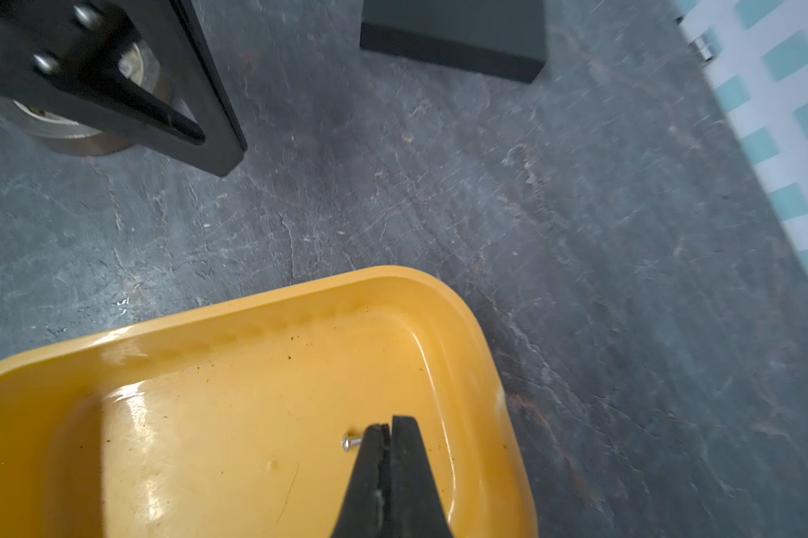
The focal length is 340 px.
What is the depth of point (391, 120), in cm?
27.7
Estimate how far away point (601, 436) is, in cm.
23.7
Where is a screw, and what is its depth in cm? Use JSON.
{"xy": [45, 62], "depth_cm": 10.6}
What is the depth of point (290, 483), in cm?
19.7
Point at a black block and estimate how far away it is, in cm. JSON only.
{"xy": [458, 18], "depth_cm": 28.4}
